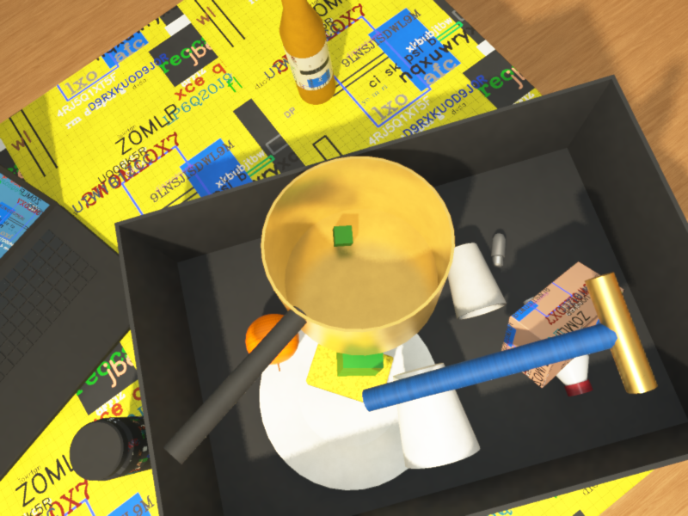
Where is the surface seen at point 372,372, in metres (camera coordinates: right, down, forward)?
(0.035, 0.139, 0.638)

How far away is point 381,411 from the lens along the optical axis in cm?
68.3

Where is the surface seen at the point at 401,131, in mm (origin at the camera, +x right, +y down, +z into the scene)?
(86, -192, 795)

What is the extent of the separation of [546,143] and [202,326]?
1.775 feet

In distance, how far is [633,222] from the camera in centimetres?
64.0

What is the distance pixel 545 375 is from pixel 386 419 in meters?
0.216

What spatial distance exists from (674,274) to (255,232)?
52.1 centimetres

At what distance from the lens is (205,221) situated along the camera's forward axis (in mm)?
666

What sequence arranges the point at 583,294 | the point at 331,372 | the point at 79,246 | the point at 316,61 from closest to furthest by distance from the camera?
the point at 583,294
the point at 331,372
the point at 316,61
the point at 79,246

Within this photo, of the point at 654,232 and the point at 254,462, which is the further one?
the point at 254,462

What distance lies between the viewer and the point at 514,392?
26.62 inches

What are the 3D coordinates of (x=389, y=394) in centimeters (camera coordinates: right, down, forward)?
(4.8, 14.4, 55.4)

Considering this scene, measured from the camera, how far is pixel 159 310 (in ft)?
2.161

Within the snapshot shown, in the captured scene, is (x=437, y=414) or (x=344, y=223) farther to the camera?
(x=344, y=223)

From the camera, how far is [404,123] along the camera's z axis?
0.798 metres

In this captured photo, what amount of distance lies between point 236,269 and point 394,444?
323 mm

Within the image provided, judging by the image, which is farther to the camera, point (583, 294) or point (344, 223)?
point (344, 223)

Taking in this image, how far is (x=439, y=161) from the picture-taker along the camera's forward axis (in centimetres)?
68.3

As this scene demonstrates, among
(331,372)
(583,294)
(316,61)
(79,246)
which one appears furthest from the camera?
(79,246)

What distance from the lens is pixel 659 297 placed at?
63.1 cm

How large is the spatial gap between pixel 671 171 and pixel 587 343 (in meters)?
1.156

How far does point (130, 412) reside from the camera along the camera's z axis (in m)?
0.724

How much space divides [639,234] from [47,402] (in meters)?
0.804
